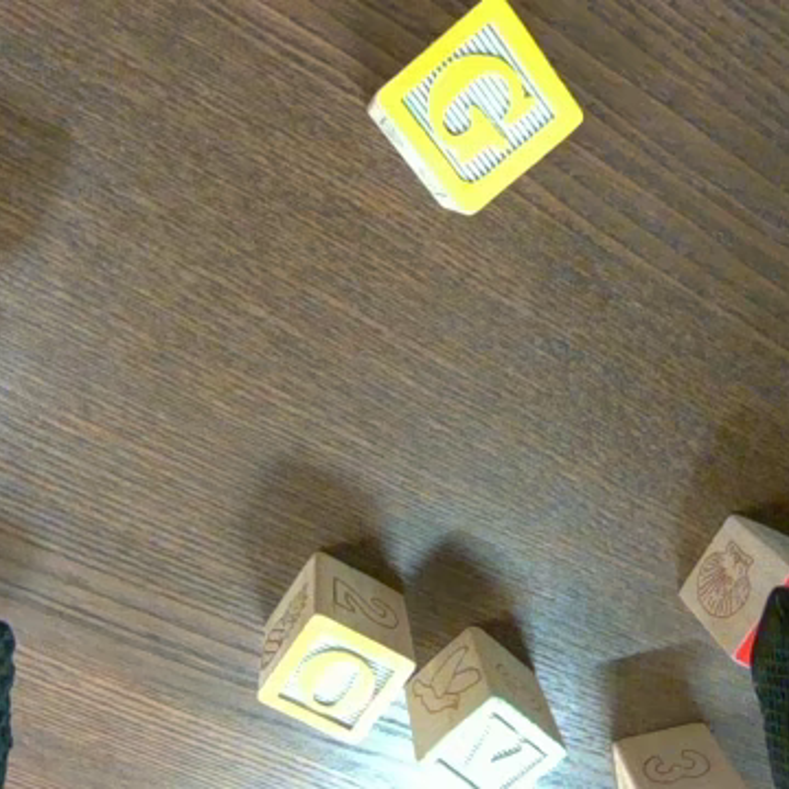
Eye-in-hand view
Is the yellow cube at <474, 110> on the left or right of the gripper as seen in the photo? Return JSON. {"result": "right"}
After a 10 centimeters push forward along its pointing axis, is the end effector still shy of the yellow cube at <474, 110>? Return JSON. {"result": false}
